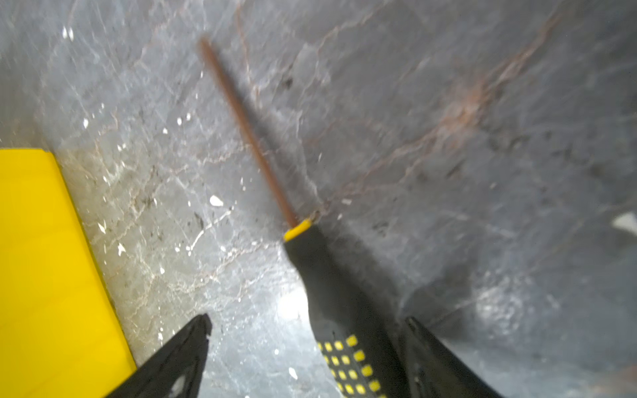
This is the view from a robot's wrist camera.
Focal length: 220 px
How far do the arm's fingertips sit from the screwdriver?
0.019 m
